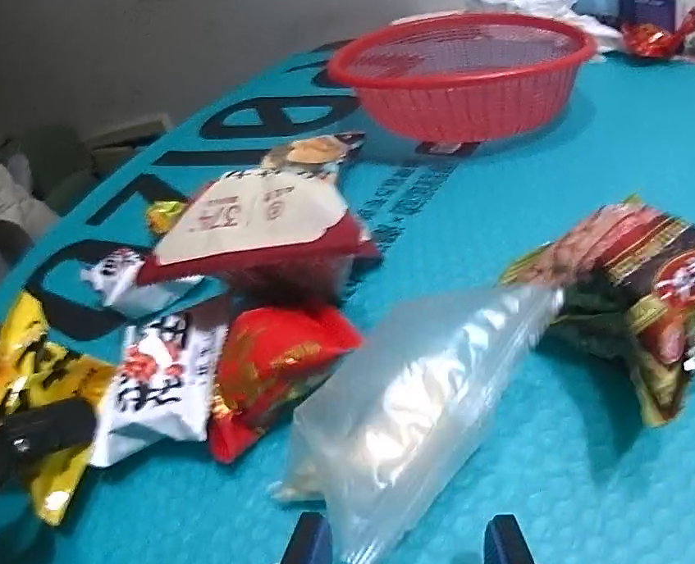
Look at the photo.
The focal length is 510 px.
If you measured from the camera, would the surface at column 16, row 547 or the surface at column 326, row 58 be closer?
The surface at column 16, row 547.

I'd like to know how much farther the surface at column 194, row 72 is than the surface at column 672, row 272 from where the camera is. In metres, please.
0.737 metres.

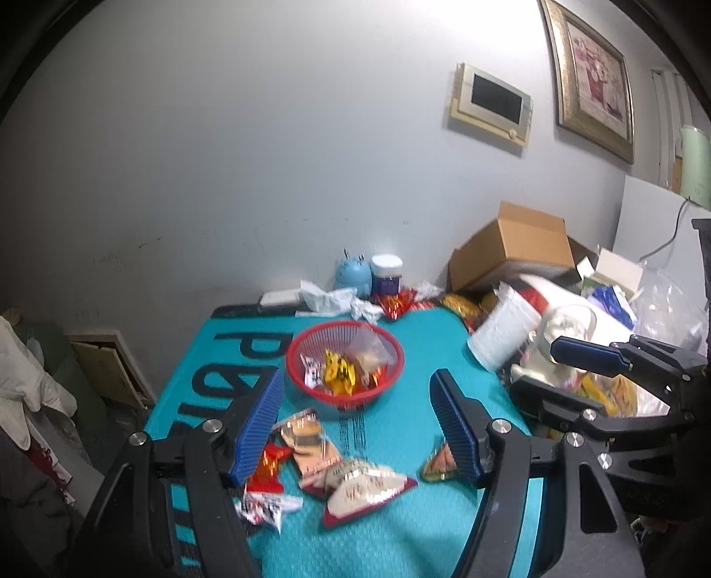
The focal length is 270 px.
If you measured from the camera, would the surface at column 357, row 177 or the surface at column 338, row 359 be closer?
The surface at column 338, row 359.

I'd like to know how much farther the surface at column 370, row 167 is than the surface at column 418, row 477 from where the camera is. In metres, please.
0.271 metres.

